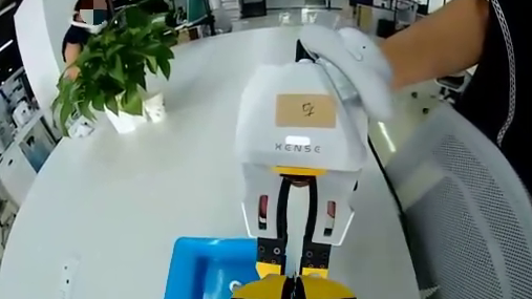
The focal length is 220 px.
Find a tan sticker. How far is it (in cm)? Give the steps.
Position in the image: (304, 111)
Edges: (276, 111), (336, 111)
Apparent span = 336 − 276 = 60 px
True span ≈ 2.6 cm
Depth = focal length × true span / apparent span = 220 × 2.6 / 60 = 9.5 cm
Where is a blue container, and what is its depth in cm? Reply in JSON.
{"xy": [207, 264], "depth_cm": 26.5}
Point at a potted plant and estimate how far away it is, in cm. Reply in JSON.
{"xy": [125, 55], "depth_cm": 33.2}
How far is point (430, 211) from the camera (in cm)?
29.7
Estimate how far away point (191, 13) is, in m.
1.103
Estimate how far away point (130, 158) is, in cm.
42.4
